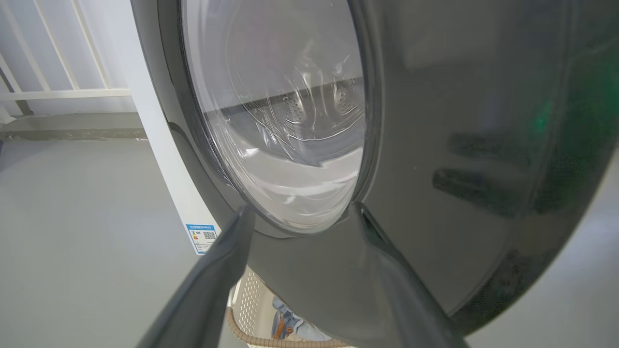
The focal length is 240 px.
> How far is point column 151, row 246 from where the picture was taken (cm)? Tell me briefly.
Maybe 64.9 cm.
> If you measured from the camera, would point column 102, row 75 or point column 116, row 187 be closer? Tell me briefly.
Pretty sure it's point column 116, row 187.
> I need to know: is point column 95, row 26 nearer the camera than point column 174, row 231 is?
no
